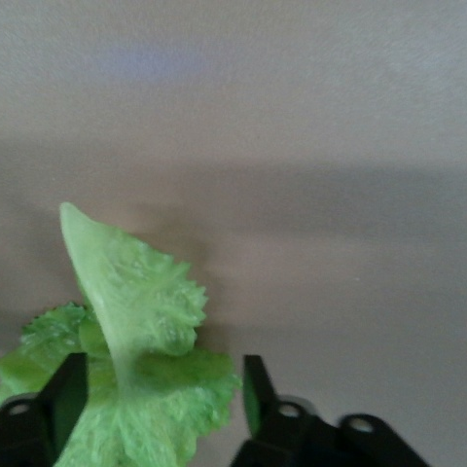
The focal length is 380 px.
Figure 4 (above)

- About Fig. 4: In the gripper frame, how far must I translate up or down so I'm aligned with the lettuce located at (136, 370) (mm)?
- Up 6 millimeters.
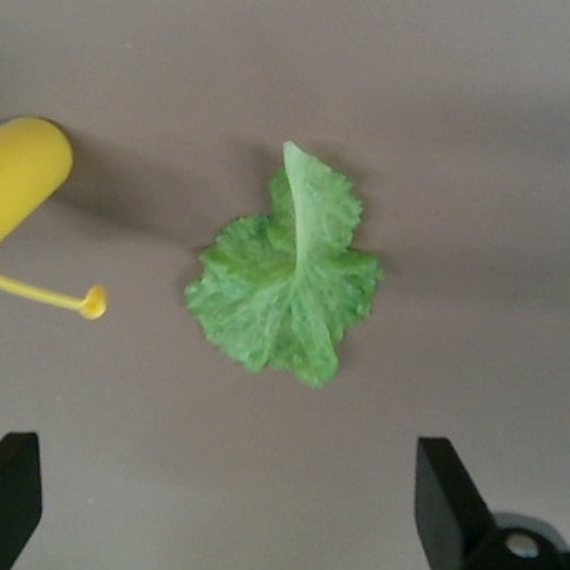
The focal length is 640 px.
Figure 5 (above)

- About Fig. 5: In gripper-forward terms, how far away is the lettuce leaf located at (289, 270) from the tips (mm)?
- About 233 millimeters.
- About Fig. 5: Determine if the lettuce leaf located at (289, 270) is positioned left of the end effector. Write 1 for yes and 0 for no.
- 0
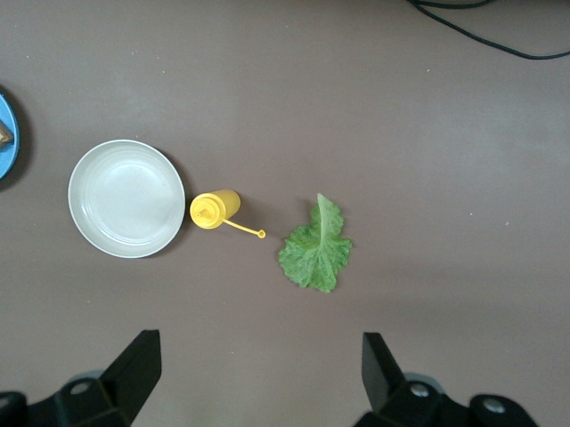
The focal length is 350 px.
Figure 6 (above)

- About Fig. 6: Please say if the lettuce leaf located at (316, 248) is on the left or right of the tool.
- Right.
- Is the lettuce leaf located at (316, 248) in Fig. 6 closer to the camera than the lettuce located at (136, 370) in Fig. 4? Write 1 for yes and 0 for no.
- 0
